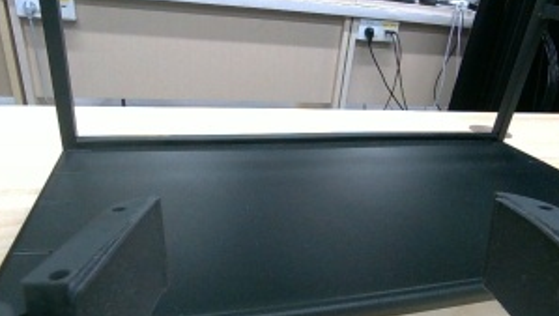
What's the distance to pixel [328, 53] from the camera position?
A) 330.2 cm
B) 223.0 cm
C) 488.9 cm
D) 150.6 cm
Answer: D
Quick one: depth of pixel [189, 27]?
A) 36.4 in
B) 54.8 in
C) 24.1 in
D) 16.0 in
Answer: B
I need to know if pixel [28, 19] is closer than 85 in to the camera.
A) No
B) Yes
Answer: B
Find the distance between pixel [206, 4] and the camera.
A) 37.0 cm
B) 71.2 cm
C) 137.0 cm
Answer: C
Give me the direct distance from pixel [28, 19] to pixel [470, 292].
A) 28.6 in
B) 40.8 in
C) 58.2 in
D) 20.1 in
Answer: C
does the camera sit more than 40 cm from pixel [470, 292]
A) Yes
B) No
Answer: B
